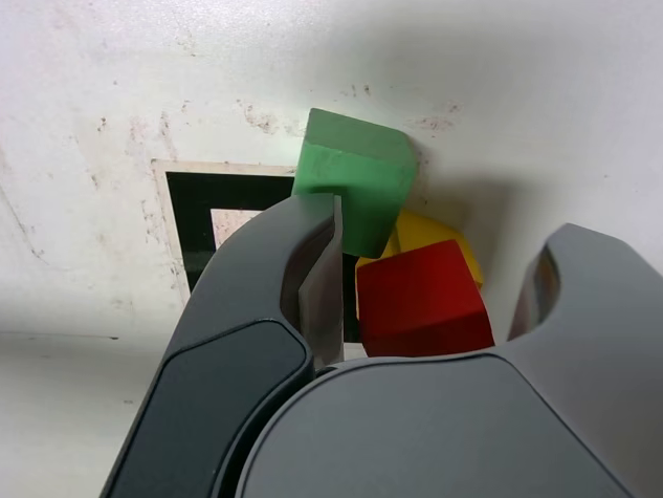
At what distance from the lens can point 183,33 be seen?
0.148 meters

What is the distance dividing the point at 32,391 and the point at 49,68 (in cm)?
23.4

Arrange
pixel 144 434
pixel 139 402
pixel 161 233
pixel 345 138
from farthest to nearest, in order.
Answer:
pixel 139 402
pixel 161 233
pixel 345 138
pixel 144 434

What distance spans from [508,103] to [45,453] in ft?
1.354

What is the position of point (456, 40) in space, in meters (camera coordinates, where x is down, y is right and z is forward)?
(-0.076, 0.045, 0.148)

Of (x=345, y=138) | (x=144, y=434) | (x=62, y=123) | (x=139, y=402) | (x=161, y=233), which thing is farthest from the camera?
(x=139, y=402)

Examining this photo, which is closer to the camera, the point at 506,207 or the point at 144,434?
the point at 144,434

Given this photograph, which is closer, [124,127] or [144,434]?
[144,434]

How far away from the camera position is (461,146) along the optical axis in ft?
0.562

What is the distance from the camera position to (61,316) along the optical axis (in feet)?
0.782

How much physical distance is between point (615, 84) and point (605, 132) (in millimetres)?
19

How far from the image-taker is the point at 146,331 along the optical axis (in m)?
0.243

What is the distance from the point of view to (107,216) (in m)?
0.197

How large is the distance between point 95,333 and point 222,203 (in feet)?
0.428

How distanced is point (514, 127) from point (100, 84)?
0.548 ft

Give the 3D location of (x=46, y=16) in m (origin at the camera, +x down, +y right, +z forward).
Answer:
(-0.084, -0.103, 0.146)

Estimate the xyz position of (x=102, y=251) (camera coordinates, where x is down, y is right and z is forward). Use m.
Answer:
(0.001, -0.119, 0.210)

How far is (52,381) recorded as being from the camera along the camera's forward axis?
0.899 ft

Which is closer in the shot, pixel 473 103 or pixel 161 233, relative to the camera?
pixel 473 103

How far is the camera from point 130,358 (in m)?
0.257

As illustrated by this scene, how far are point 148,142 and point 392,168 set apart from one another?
4.23 inches

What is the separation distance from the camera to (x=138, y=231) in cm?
20.2

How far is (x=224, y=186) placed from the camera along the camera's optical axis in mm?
185
